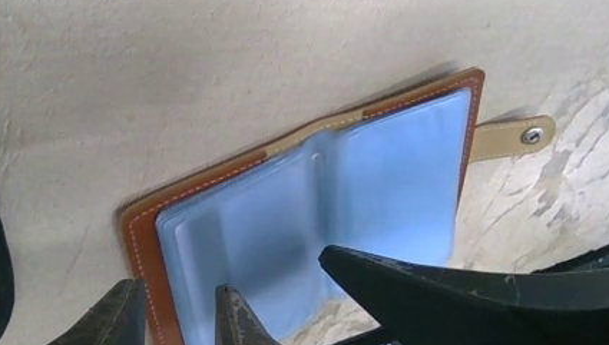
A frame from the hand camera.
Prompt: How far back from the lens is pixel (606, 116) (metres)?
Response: 0.381

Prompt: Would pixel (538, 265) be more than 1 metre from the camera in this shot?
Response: No.

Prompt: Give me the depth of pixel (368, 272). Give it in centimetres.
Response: 23.0

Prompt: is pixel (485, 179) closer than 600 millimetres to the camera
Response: Yes.

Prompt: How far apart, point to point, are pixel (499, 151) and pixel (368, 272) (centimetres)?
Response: 12.4

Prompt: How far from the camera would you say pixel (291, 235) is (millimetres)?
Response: 243

